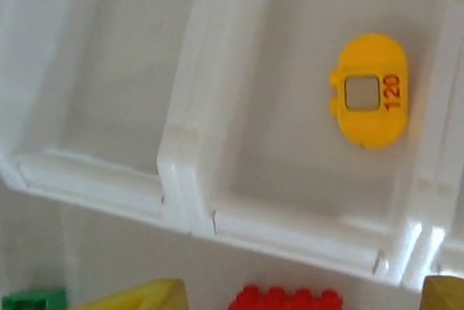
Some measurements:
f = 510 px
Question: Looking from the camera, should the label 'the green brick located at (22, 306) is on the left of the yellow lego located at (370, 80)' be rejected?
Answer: no

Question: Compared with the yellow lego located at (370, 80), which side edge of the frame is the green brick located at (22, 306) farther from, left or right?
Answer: right

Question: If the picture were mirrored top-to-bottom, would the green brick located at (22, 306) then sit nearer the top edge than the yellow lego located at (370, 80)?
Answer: yes

